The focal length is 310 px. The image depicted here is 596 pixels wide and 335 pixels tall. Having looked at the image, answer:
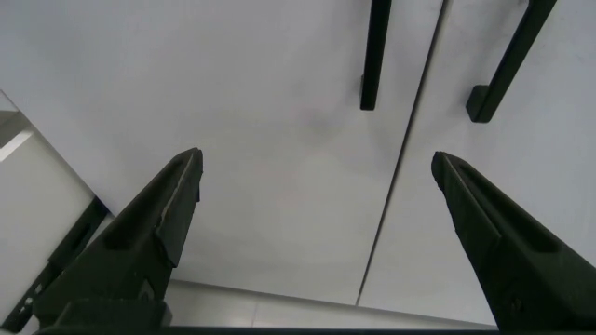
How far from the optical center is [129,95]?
272 millimetres

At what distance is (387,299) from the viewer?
0.521m

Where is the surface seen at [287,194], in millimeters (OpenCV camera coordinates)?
(-12, 31, 351)

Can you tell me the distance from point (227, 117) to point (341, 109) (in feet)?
0.338

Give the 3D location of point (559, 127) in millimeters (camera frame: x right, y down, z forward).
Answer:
(205, -31, 236)

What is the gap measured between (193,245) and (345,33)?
40.4 centimetres

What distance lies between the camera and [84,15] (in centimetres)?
22.0

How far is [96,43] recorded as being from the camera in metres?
0.236

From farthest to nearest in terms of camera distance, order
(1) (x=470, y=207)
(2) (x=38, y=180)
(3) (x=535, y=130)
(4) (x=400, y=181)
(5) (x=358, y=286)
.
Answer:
(5) (x=358, y=286) > (2) (x=38, y=180) > (4) (x=400, y=181) > (3) (x=535, y=130) > (1) (x=470, y=207)

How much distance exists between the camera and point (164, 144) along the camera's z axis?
0.316 m

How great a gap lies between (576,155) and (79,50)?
0.420 meters

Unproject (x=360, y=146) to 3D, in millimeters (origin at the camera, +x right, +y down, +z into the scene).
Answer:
(59, -19, 282)

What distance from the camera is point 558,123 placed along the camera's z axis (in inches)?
9.21

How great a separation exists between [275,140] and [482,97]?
17.2cm

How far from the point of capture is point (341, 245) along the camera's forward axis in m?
0.416

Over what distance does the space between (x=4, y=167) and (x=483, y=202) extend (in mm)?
454

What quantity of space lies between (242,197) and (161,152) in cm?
10.5

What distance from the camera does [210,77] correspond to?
0.248m

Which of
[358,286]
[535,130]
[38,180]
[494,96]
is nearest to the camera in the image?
[494,96]

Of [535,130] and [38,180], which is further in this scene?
[38,180]

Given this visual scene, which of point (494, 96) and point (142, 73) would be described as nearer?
point (494, 96)

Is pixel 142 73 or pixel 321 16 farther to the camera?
pixel 142 73

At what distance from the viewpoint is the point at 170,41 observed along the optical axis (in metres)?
0.228
